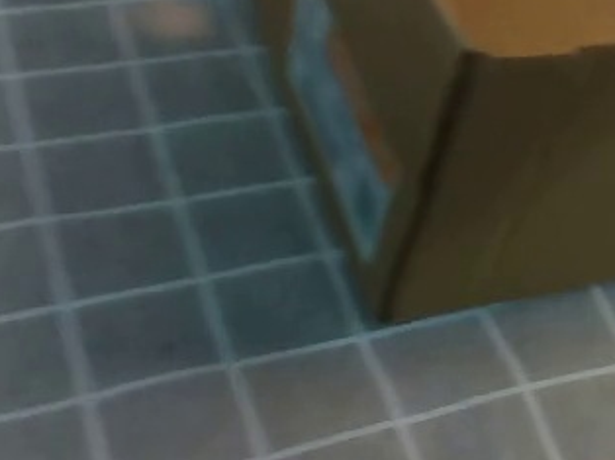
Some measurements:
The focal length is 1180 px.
(1) Can you tell how far pixel (545, 181) is from the camera? A rough figure will do.
Solution: 15 inches
(2) Say how far the box at (553, 165) is from pixel (298, 73). A rough figure will do.
Solution: 5 inches
(3) Order pixel (196, 67) and pixel (228, 419) by distance to the camera: which is closest?
Solution: pixel (228, 419)
(4) What distance is there between pixel (196, 67) and pixel (128, 63)? A rough figure will do.
Solution: 1 inch
(5) Between pixel (228, 419) and pixel (183, 235), what's the distance? A rough figure will do.
Solution: 3 inches
